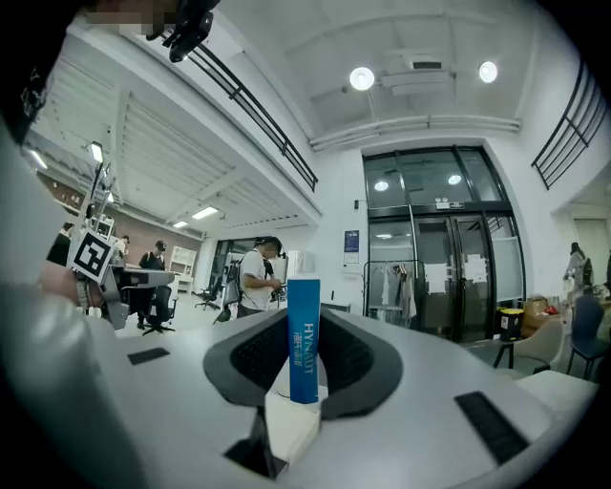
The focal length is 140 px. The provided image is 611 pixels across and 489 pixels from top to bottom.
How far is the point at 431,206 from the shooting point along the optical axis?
7.590 feet

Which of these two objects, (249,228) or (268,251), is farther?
(249,228)

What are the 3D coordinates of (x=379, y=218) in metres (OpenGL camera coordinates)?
(1.511, 0.469, -2.798)

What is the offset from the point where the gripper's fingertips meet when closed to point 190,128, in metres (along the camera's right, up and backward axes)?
(-1.200, 1.223, -0.921)

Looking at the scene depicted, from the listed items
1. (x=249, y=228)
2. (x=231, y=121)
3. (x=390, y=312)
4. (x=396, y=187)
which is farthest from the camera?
(x=249, y=228)

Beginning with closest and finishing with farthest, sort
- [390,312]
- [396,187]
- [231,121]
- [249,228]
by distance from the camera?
[231,121]
[390,312]
[396,187]
[249,228]

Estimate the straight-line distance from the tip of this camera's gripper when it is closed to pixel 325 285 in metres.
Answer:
2.717

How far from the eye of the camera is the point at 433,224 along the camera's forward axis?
7.480ft

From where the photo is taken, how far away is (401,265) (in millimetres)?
2125

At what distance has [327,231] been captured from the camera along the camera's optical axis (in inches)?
118.19

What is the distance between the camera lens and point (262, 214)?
357.4 cm

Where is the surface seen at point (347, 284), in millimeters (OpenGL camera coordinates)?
(744, -779, -2490)

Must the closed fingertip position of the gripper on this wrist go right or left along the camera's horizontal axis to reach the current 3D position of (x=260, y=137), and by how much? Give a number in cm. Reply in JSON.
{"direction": "left", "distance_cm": 56.9}

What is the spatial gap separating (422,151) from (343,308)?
410.3 centimetres

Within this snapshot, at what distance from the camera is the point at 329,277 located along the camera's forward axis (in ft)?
8.816

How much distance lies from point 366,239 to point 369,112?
361.0cm

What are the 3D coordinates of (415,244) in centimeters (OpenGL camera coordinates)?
(203.2, -5.9, -232.4)

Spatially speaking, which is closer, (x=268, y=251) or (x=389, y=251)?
(x=268, y=251)

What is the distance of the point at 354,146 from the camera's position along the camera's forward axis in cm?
334.3

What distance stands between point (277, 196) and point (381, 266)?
215.6cm

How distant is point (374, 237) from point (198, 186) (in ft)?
12.259

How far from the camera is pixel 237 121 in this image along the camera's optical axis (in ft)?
4.032

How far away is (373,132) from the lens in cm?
287.2

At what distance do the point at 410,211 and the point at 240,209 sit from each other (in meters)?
3.834

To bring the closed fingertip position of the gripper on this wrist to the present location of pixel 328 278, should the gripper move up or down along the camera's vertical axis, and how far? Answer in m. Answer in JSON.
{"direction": "down", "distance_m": 0.662}

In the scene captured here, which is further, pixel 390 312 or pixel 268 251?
pixel 390 312

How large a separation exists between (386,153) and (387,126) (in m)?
0.688
